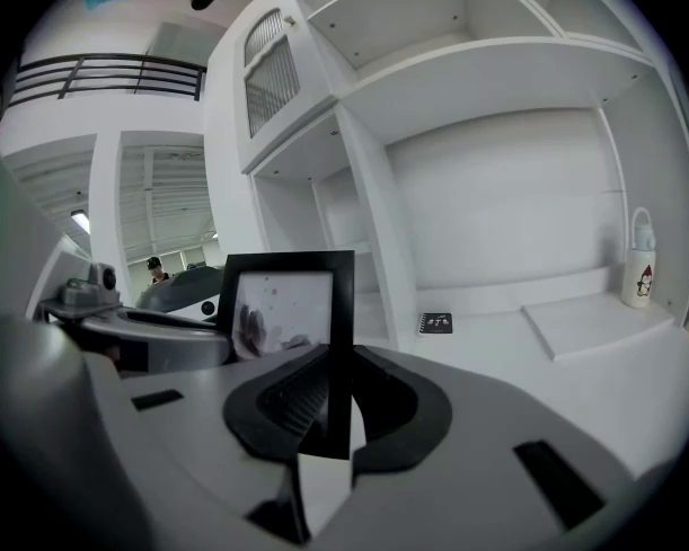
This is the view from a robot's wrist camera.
What's the z-distance of point (473, 150) from the camera?
Answer: Approximately 29.6 centimetres.
Taking depth into account, what's the distance between point (352, 298) and point (382, 113)?
Answer: Just about 35.5 centimetres.
Is point (254, 243) further away from the camera than point (328, 241)? Write 1 for yes and 0 for no.
Answer: 1
Estimate the distance from the camera to point (192, 300).
Answer: Around 50.3 centimetres.
Calculate the distance from point (192, 300) to point (473, 150).
Answer: It comes to 99.0 centimetres.
Is it point (352, 298) or point (382, 113) that's closer to the camera?
Answer: Point (352, 298) is nearer.
Between point (249, 326) and point (328, 241), what's the distance?
Answer: They're about 47.9 centimetres apart.
